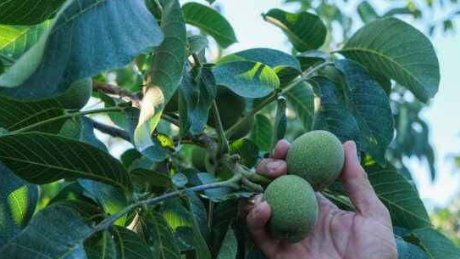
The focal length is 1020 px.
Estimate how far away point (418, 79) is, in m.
0.885
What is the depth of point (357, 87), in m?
0.901
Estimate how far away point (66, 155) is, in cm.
68.3
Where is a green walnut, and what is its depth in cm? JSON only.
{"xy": [291, 208], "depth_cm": 77.8}
